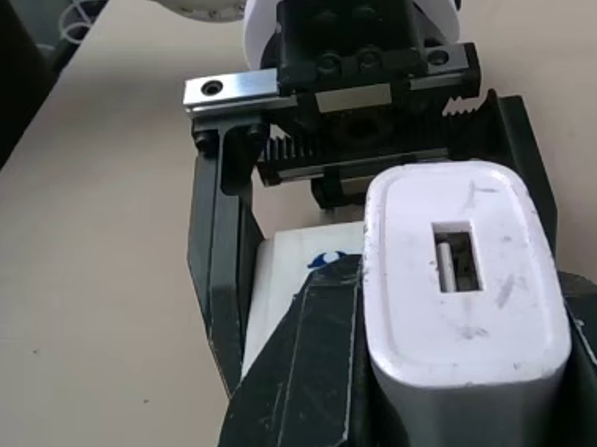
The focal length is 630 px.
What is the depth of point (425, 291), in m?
0.07
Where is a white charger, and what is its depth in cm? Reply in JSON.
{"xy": [463, 305], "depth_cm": 7.0}
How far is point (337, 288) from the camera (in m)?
0.08
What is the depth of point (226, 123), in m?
0.15
